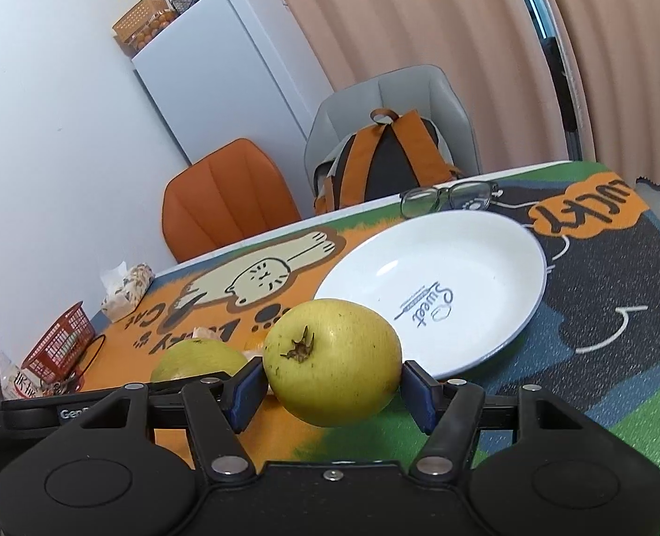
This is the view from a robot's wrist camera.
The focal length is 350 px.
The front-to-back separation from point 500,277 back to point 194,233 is 89.3 cm.
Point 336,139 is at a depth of 89.4 cm.
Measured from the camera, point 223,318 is 46.1 cm away.
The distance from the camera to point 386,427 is 22.7 cm.
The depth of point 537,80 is 112.6 cm.
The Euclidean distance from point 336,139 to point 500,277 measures 72.2 cm.
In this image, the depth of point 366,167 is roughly 76.7 cm.
